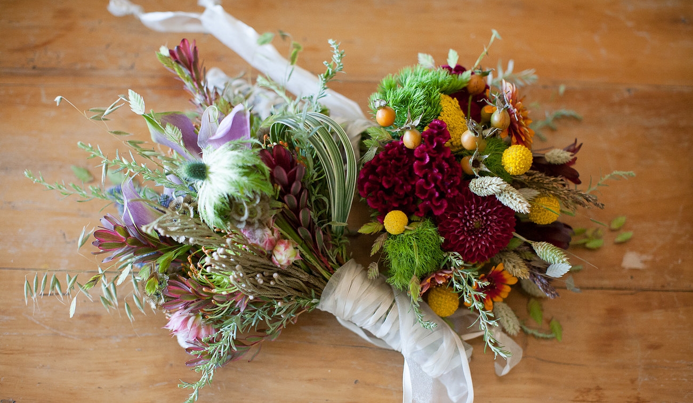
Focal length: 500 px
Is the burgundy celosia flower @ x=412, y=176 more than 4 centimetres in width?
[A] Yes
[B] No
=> A
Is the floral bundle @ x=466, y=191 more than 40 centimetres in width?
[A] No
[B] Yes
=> A
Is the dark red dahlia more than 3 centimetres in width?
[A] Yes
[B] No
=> A
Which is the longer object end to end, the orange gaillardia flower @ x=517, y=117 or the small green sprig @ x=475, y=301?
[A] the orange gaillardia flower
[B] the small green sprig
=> B
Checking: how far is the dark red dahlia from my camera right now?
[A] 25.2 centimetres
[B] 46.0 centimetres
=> B
